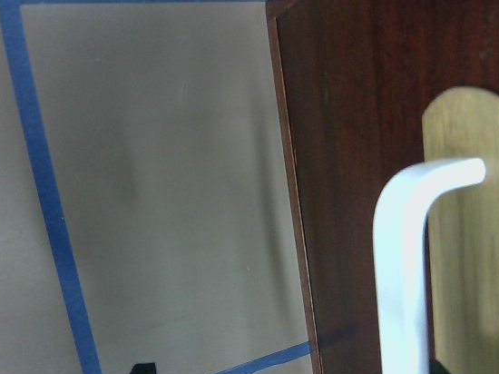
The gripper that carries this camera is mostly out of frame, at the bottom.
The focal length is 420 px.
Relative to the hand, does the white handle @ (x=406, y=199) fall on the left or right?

Right.

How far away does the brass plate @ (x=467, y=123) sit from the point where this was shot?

The depth is 0.131 m.

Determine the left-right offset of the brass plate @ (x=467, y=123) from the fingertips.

About 0.056 m to the right, I think.

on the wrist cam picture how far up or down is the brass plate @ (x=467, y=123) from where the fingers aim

Approximately 0.090 m up.

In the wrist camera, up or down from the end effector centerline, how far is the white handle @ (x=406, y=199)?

Should be 0.067 m up.

